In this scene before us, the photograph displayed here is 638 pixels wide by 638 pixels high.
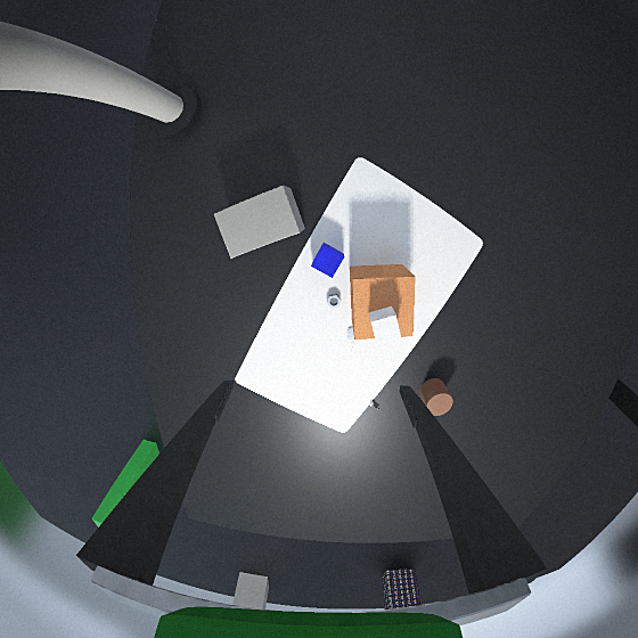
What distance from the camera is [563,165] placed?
358 millimetres

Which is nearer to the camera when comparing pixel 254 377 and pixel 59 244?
pixel 254 377

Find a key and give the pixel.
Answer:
(351,337)

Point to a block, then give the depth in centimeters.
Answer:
(327,260), 41.3 centimeters

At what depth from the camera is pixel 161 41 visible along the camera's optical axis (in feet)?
1.02

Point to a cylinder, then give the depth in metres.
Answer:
(436, 397), 0.472 metres

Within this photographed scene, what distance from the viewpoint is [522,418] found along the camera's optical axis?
1.796 feet

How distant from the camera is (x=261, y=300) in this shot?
475 millimetres

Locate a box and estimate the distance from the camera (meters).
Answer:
(379,295), 0.381 meters

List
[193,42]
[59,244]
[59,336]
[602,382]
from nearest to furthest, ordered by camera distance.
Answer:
[193,42] → [602,382] → [59,244] → [59,336]

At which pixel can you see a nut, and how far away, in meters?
(332, 304), 0.465 meters

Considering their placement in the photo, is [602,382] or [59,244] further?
[59,244]

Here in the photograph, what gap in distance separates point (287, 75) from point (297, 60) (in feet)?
0.10

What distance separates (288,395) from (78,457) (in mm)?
2569

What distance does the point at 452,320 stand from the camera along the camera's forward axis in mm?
473

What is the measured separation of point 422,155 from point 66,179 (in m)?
1.63

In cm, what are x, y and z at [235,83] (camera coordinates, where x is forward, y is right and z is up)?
(35.0, -12.6, 35.5)

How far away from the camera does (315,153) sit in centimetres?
39.0

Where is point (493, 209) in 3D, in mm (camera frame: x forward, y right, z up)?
(402, 275, 173)

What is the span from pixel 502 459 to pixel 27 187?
242.0 centimetres

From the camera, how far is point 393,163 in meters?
0.39

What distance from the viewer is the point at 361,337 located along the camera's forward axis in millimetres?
404
